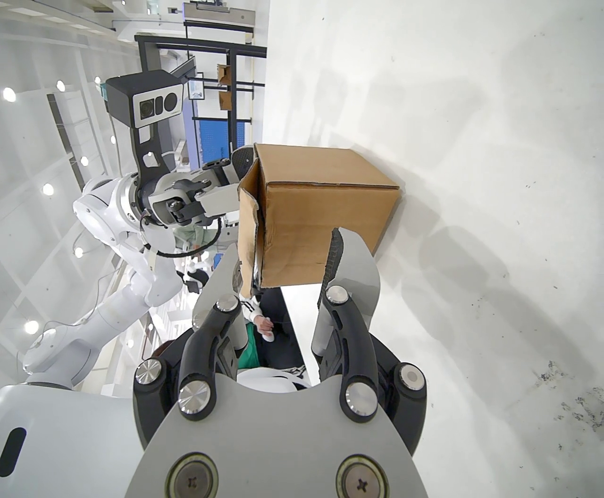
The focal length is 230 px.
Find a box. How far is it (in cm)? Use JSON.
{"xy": [296, 194], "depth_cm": 12.2}
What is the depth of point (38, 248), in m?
3.240
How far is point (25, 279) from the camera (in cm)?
303.1
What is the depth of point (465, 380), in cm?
10.3
